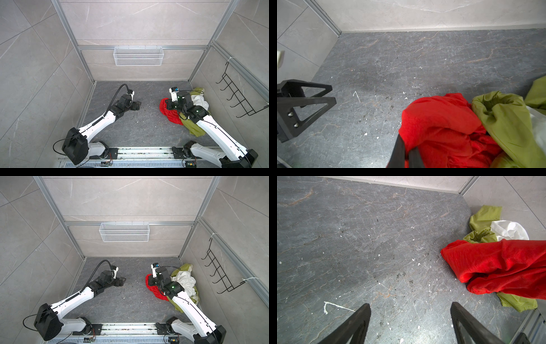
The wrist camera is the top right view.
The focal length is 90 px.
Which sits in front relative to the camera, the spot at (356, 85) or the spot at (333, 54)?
the spot at (356, 85)
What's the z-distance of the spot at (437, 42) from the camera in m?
about 0.449 metres
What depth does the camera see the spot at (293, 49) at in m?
about 0.537 metres
